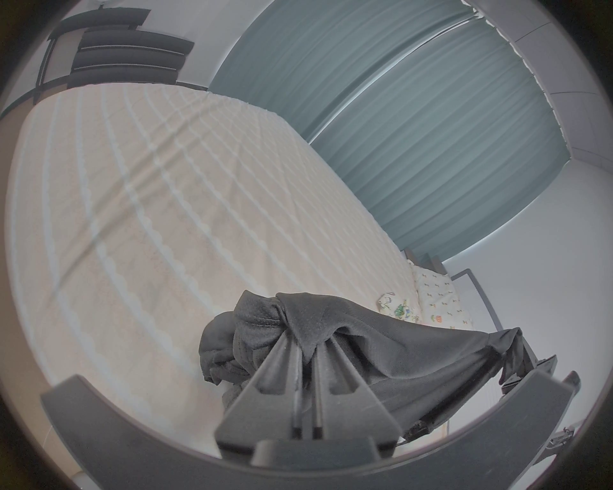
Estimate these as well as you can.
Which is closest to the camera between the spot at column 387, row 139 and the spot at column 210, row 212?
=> The spot at column 210, row 212.
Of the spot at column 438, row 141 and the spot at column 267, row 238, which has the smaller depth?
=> The spot at column 267, row 238.
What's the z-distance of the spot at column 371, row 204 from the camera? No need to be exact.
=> Approximately 149 centimetres.
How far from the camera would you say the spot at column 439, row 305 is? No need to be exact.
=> Approximately 87 centimetres.
